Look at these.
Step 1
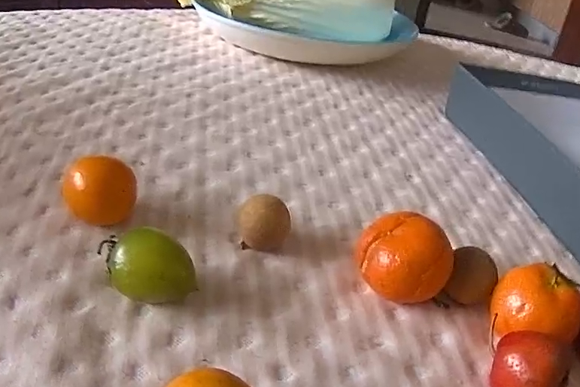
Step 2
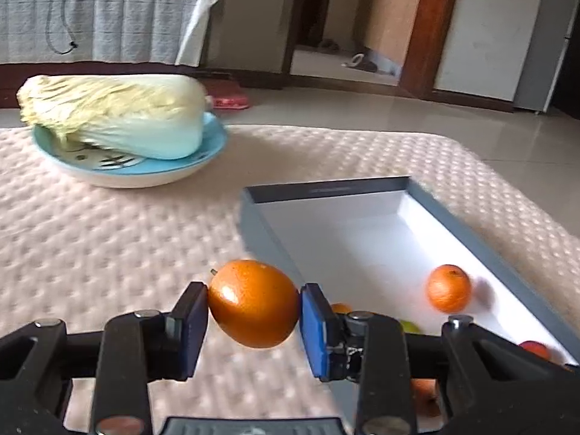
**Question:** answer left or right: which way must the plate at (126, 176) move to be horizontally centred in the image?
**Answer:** right

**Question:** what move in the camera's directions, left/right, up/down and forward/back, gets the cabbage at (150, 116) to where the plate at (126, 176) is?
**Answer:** 10 millimeters left / 58 millimeters down / 43 millimeters back

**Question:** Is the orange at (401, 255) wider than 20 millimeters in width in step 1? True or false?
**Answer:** true

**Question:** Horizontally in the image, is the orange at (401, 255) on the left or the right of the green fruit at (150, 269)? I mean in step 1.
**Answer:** right

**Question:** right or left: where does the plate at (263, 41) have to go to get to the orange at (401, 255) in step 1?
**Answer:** right

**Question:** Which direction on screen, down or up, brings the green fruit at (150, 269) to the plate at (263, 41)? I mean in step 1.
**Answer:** up

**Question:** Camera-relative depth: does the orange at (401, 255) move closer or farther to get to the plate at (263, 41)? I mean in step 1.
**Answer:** farther

